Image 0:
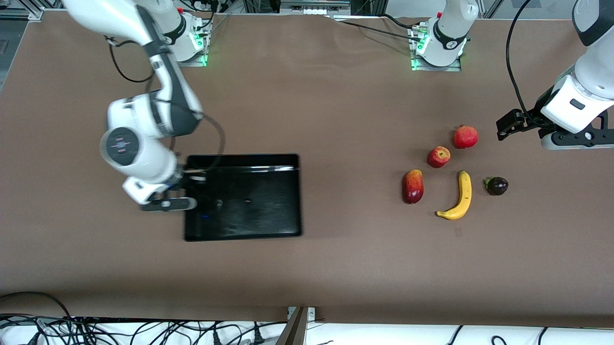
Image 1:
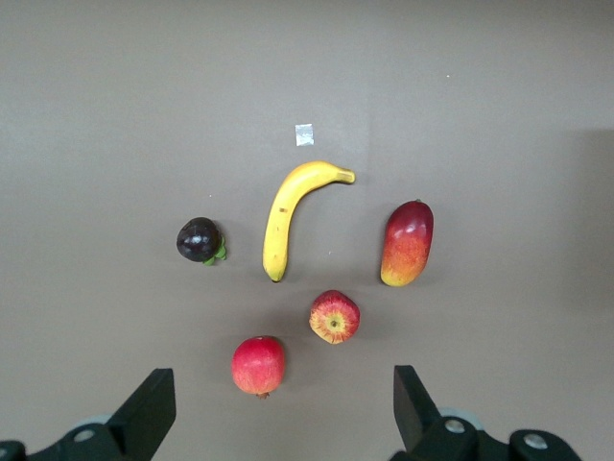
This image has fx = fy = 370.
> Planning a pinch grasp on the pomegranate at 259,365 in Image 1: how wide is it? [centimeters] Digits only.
7.5
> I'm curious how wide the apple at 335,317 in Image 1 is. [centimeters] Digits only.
6.9
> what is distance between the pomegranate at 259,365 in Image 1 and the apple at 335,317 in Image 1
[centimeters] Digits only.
12.3
